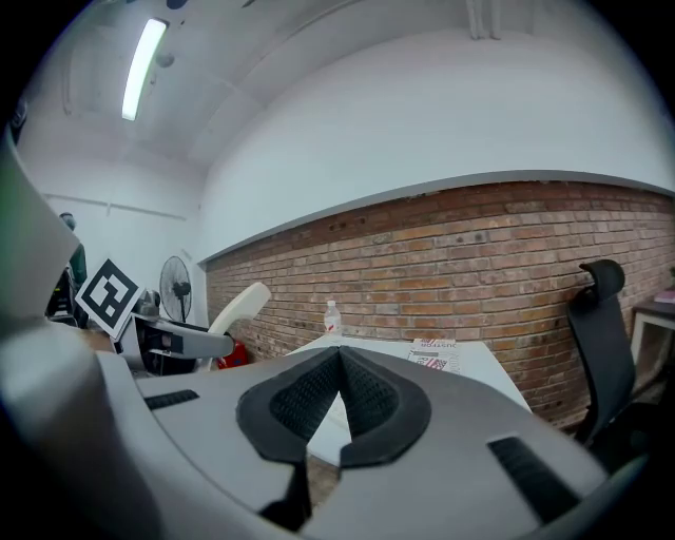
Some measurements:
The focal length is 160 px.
For the handset near <237, 306> and the spot at pixel <365, 232>, whose distance to the camera is larger? Format: JSON
Answer:
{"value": "spot at pixel <365, 232>"}
Are the camera and the spot at pixel <430, 324> separated by more than 20 in? Format: JSON
Answer:
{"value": true}
Report the depth value at the spot at pixel <210, 345>. Use inches. Format: JSON
Answer:
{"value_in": 5.9}
